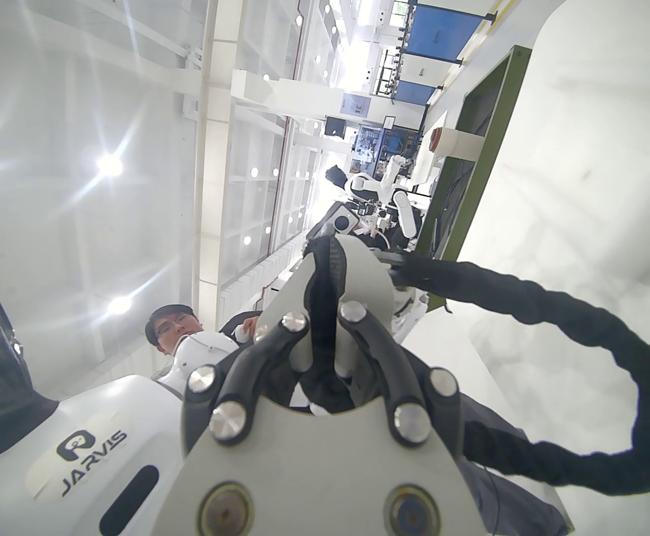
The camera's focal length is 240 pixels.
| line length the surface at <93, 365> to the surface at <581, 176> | 4.99 meters |
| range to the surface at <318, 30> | 5.44 meters |
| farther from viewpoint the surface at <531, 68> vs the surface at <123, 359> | the surface at <123, 359> |
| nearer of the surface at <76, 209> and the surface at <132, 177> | the surface at <76, 209> |
